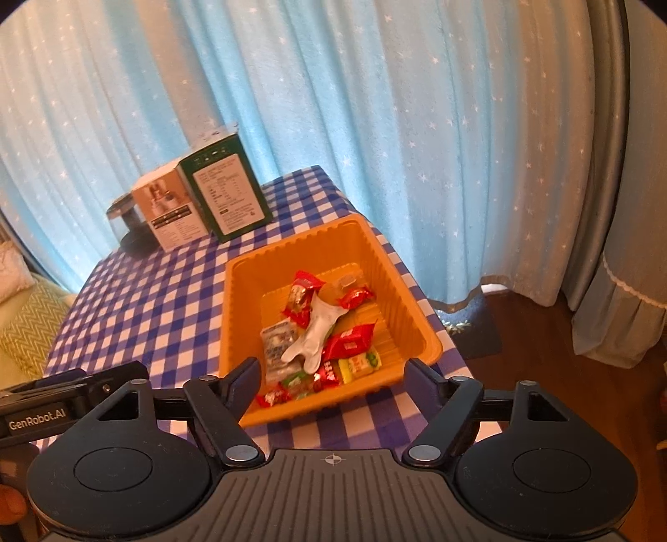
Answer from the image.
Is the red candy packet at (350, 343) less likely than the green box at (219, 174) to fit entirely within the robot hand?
no

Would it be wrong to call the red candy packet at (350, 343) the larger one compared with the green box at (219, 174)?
yes

